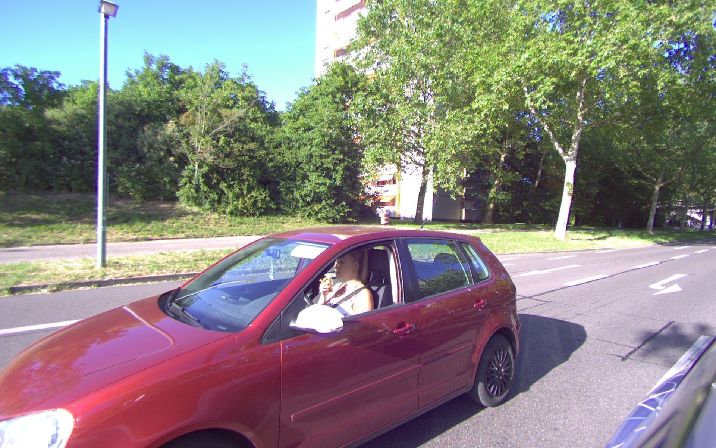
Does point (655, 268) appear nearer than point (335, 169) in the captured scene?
Yes

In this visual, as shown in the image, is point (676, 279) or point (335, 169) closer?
point (676, 279)

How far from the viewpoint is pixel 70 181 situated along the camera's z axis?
17.6m

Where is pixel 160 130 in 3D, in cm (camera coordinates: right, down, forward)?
(-1063, -470, 2038)

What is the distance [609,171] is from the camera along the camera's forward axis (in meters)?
46.0

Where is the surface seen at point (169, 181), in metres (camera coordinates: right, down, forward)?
(-9.57, -1.91, 19.31)

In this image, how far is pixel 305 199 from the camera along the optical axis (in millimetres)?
22229

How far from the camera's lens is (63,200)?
1689cm

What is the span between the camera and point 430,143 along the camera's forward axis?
21453mm

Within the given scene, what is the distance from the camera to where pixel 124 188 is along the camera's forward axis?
1825 cm

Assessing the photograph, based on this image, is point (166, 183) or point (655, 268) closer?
point (655, 268)

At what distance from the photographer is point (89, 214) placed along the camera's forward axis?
16283 mm

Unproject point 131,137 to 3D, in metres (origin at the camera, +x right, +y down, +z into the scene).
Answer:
(-12.48, -4.46, 20.88)

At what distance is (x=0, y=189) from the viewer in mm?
16925

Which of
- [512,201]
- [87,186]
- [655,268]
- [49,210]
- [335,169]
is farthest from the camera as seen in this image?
[512,201]

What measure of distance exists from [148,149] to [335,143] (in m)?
10.4

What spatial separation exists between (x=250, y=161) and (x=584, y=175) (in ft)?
127

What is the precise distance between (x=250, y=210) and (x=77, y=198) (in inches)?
309

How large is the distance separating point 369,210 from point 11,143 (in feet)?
64.2

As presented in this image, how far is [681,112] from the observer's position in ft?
73.7

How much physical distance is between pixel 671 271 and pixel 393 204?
39960 mm

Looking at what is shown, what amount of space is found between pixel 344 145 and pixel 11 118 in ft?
53.0

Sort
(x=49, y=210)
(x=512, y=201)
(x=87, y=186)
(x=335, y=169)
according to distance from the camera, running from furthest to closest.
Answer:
(x=512, y=201)
(x=335, y=169)
(x=87, y=186)
(x=49, y=210)
